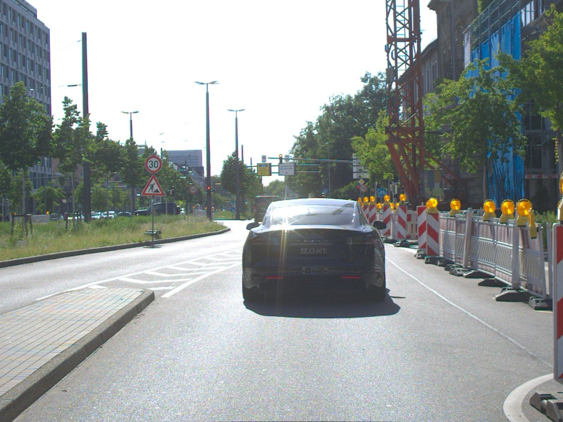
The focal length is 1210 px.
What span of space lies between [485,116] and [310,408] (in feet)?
115

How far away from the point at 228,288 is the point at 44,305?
4478mm

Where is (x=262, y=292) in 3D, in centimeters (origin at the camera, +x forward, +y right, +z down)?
(1626, -26, 109)

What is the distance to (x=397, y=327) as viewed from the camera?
1335 cm

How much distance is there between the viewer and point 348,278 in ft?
50.9

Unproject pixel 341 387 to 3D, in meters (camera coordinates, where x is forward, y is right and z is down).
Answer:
(9.45, 0.47, 1.37)

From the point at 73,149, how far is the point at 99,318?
132 feet

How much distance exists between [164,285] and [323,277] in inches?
185

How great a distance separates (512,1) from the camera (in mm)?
50879

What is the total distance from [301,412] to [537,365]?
2949 millimetres

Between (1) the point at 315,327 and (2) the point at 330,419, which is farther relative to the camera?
(1) the point at 315,327

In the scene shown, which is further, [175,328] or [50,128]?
[50,128]

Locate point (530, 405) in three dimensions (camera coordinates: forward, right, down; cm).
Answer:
(855, 177, 137)

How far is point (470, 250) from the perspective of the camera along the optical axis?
77.0 feet

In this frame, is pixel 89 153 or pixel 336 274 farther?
pixel 89 153

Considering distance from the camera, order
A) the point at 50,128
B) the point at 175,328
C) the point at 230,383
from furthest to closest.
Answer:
the point at 50,128, the point at 175,328, the point at 230,383

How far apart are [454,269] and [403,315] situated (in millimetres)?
9417

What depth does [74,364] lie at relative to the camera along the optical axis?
993 cm

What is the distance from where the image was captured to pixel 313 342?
477 inches

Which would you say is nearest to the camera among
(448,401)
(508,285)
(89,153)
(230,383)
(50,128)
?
(448,401)

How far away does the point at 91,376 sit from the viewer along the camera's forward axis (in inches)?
398

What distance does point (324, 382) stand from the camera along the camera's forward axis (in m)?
9.60

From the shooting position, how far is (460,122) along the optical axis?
48.8 metres
